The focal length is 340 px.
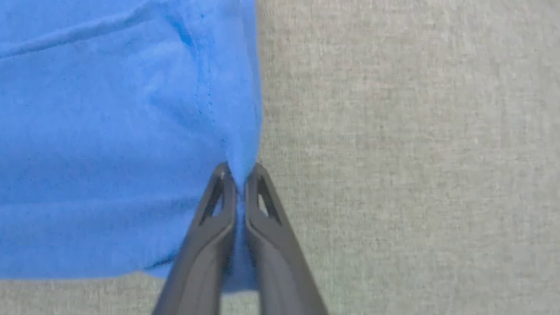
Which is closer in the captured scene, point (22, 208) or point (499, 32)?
point (22, 208)

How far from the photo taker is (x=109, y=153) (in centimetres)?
12.2

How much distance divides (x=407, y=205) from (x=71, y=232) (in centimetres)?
13.5

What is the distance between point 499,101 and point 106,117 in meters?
0.173

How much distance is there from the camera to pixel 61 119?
0.391 feet

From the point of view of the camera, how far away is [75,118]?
4.73 inches

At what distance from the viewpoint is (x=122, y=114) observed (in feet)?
0.404

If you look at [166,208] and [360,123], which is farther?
[360,123]

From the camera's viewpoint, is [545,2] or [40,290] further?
[545,2]

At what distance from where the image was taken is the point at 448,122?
15.8 centimetres

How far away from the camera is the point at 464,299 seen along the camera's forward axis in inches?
6.15

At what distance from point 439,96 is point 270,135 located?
0.079 metres

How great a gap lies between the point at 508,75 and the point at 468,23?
0.031 m

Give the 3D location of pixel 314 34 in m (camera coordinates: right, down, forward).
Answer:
(0.015, -0.054, 0.147)

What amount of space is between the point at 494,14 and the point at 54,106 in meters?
0.203

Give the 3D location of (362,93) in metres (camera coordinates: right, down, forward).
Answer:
(0.035, -0.028, 0.149)

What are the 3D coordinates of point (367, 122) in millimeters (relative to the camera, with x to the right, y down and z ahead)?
(37, -15, 149)

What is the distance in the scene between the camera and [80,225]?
4.85 inches

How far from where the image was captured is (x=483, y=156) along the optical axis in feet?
0.530

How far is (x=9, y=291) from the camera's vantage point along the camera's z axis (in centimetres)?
12.2

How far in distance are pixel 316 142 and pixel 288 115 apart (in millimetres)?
16
